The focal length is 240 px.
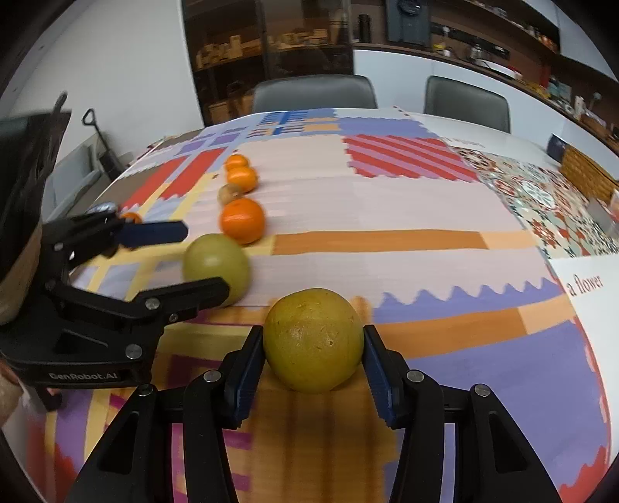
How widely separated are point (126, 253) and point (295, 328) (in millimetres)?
239

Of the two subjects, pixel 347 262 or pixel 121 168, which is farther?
pixel 121 168

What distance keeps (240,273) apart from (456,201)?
23.3 cm

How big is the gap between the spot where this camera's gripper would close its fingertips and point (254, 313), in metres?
0.048

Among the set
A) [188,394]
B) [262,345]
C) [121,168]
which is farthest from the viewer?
[121,168]

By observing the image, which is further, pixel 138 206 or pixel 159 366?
pixel 138 206

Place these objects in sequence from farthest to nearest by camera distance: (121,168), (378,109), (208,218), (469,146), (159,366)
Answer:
(121,168), (378,109), (469,146), (208,218), (159,366)

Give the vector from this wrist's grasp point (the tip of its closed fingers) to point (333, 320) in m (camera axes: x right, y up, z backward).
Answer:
(0.007, 0.014, 0.030)

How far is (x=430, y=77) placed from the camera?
1.921ft

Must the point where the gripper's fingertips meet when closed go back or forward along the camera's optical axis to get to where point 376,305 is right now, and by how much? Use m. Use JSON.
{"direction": "forward", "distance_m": 0.022}

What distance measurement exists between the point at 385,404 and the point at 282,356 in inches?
1.88

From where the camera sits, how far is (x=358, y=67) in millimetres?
789

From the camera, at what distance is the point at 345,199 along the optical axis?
23.4cm

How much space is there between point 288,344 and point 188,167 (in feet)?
1.278

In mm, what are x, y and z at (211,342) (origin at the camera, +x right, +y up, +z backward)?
(-66, -49, -141)

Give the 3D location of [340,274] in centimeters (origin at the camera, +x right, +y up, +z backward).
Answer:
(2.0, -0.6, -17.1)

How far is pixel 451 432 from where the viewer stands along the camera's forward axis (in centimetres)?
9.1

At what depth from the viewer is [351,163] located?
29.3cm

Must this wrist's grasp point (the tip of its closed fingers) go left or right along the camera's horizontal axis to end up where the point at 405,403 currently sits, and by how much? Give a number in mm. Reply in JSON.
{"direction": "right", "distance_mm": 29}

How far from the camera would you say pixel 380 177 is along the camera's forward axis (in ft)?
0.864

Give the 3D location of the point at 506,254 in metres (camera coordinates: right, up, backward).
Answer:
(0.181, 0.011, -0.170)

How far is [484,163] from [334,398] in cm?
42.7

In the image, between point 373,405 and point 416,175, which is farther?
point 416,175

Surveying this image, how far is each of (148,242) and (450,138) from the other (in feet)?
1.745

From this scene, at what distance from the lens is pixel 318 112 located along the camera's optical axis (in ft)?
1.739

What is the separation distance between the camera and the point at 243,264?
14.9 cm

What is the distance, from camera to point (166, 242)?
154mm
